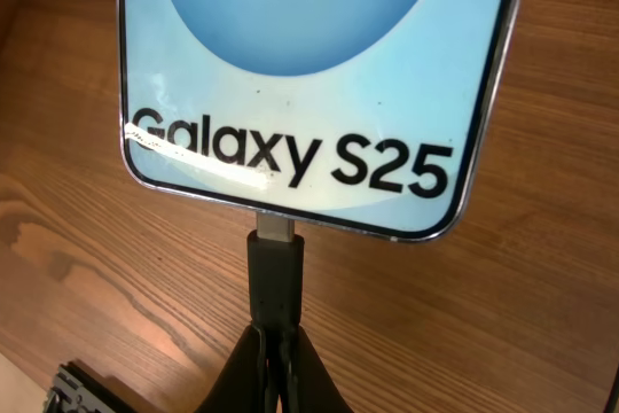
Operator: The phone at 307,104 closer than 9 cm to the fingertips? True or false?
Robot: true
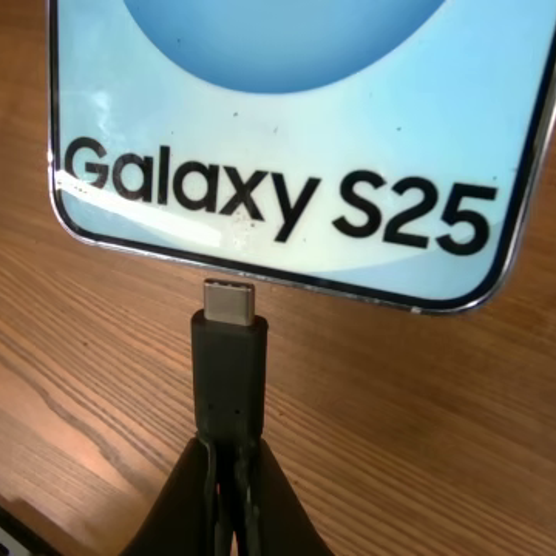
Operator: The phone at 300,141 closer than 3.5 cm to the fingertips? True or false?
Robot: false
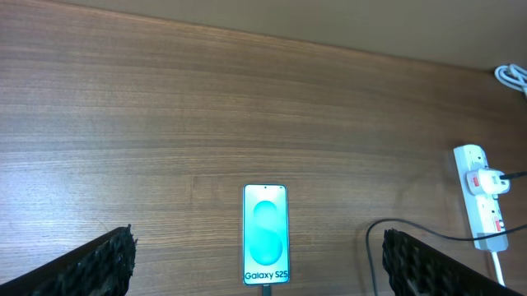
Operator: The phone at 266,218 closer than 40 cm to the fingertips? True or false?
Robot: true
